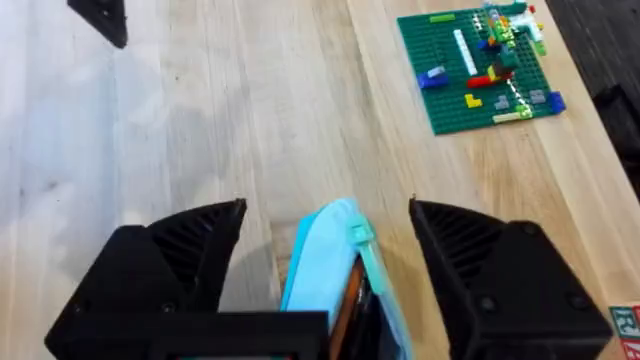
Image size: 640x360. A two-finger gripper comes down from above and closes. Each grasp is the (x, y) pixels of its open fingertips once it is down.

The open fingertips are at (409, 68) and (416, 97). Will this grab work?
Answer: No

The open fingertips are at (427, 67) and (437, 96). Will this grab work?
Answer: Yes

